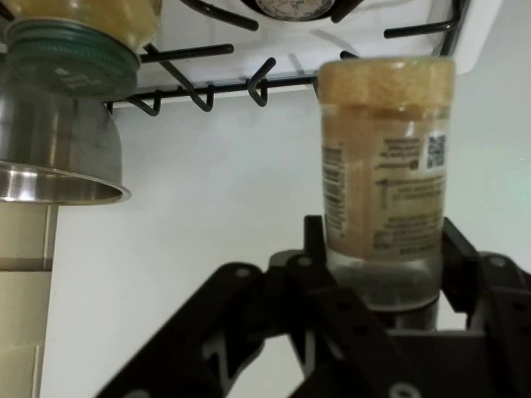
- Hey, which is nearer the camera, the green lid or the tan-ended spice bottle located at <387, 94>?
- That's the tan-ended spice bottle.
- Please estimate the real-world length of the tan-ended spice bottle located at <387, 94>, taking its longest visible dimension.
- It's 7.8 cm long.
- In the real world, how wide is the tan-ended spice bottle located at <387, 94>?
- 3.9 cm
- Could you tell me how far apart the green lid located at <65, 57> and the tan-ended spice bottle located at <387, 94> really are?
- The distance is about 10.6 cm.
